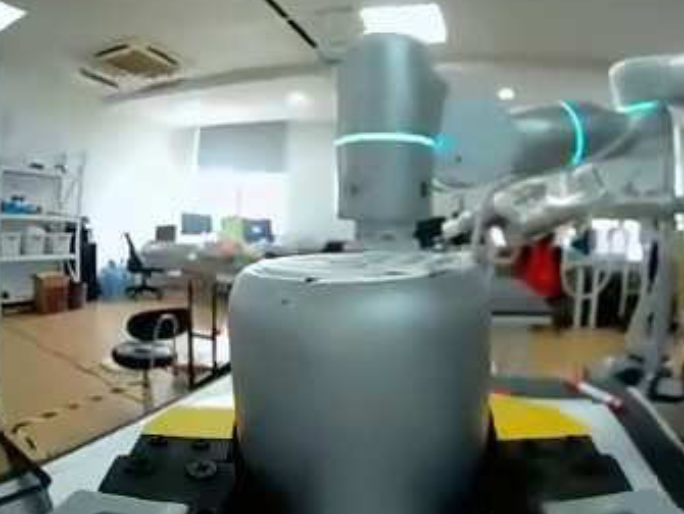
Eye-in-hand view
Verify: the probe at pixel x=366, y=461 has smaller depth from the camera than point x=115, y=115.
yes

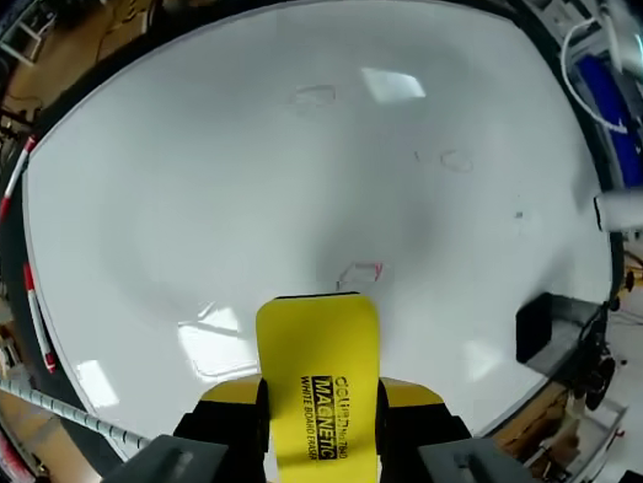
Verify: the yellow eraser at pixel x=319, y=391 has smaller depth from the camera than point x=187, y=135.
yes

